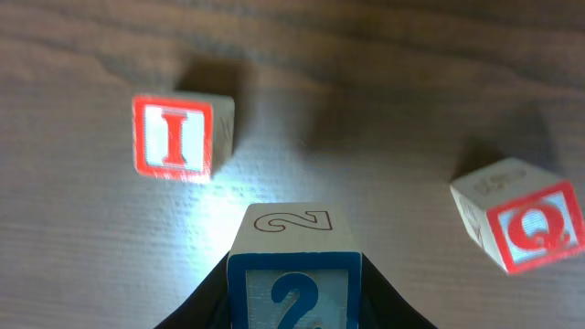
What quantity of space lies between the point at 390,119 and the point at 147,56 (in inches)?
4.40

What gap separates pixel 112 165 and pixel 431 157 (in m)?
0.153

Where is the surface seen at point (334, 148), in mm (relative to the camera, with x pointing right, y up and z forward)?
(20, 7, 136)

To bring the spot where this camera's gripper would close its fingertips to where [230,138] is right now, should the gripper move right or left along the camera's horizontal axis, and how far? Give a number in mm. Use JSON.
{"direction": "left", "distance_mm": 26}

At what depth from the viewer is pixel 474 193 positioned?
0.120 meters

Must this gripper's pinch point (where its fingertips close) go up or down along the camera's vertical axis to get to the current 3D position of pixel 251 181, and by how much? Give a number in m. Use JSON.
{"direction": "up", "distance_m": 0.026}

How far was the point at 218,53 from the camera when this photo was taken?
129 millimetres

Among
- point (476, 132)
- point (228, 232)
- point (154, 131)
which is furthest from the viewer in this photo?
point (228, 232)

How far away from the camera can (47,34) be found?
132 millimetres

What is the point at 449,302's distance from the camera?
0.500 feet

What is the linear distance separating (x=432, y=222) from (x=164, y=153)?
12.4 cm

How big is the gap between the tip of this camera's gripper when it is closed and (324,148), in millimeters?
61

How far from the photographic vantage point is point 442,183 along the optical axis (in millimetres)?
136

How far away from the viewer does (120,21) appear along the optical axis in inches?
5.06

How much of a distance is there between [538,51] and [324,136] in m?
0.093

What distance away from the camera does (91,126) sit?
14.2 centimetres

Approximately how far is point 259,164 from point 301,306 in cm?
8.1

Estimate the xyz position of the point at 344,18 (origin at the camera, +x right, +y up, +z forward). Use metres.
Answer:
(0.022, 0.060, 0.122)

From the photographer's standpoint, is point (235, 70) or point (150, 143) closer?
point (150, 143)

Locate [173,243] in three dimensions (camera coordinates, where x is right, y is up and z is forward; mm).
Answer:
(-61, -42, 156)

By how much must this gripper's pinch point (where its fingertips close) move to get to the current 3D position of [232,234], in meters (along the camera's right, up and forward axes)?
(-0.029, -0.002, 0.057)

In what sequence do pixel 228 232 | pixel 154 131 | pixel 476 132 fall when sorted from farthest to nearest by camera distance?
pixel 228 232
pixel 476 132
pixel 154 131

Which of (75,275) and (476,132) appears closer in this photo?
(476,132)

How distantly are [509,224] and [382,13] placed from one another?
95mm

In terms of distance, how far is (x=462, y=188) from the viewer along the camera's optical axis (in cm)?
12.6

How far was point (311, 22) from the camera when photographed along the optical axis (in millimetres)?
123

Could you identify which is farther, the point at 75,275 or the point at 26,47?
the point at 75,275
